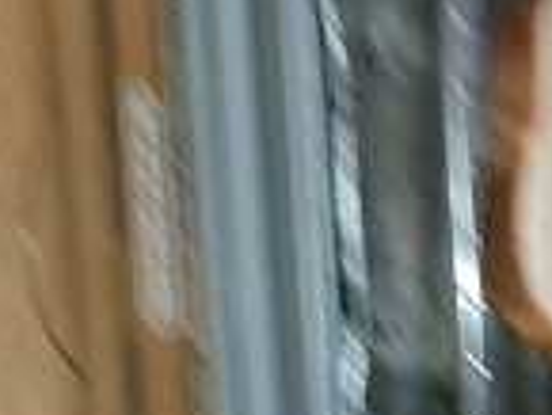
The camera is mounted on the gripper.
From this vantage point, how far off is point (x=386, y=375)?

about 41.8 centimeters

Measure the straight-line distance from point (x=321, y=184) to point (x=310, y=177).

about 0.4 centimeters

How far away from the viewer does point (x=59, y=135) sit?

about 36.9 centimeters

